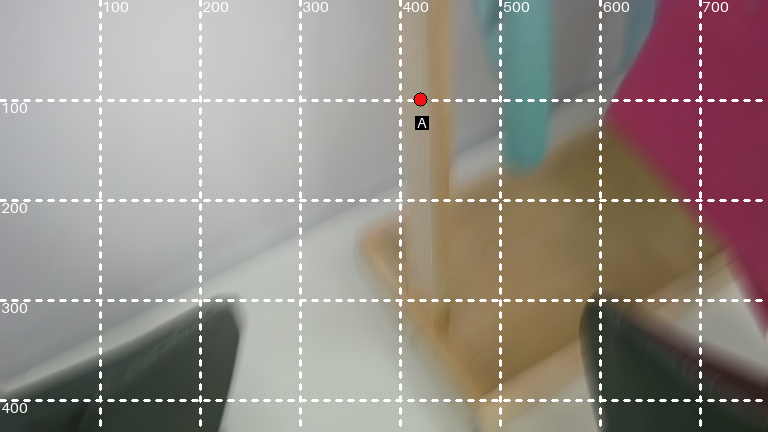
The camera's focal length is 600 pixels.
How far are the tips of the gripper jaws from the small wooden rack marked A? 10 inches
